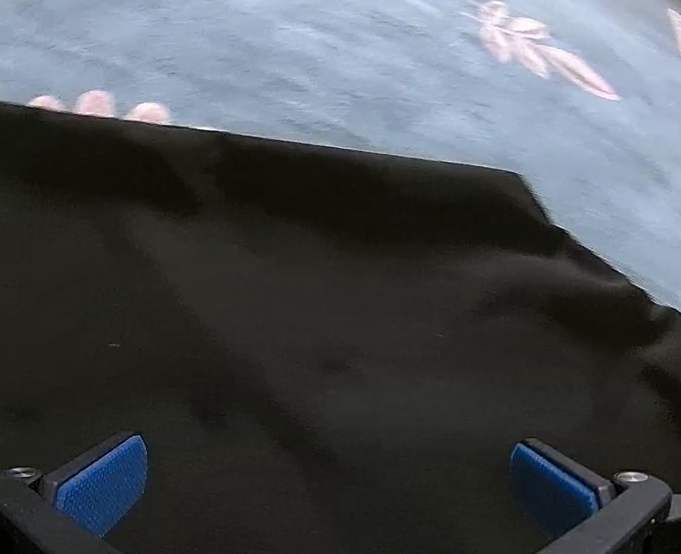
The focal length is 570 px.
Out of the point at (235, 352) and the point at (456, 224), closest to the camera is the point at (235, 352).
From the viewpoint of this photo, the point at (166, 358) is 18 cm away.
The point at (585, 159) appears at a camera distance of 31 cm.
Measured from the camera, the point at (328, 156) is 23 cm away.
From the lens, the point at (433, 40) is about 32 cm away.
